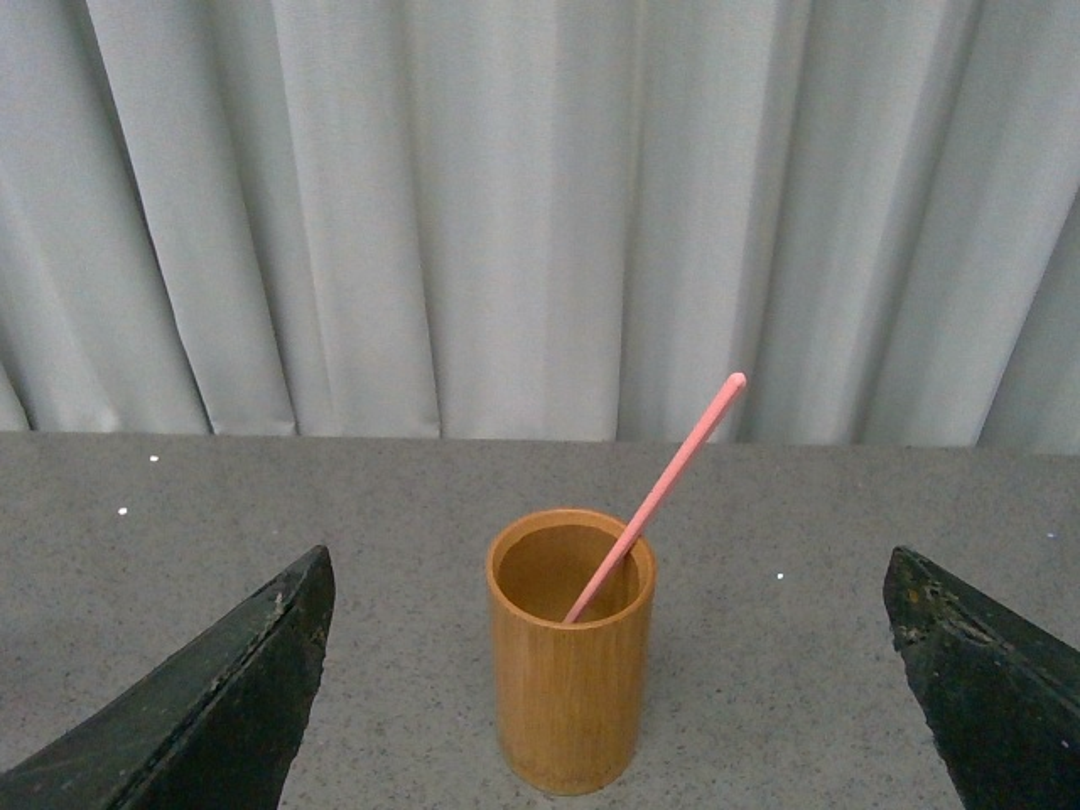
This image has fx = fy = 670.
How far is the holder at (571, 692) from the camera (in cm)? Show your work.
Real span: about 7.2 cm
Edge pixels: (493, 652), (645, 652)
Span in pixels = 645 - 493 = 152 px
Depth = focal length * real span / span in pixels = 670 * 7.2 / 152 = 31.7 cm
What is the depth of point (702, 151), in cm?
53.7
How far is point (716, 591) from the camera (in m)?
0.47
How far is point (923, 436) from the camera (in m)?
0.67
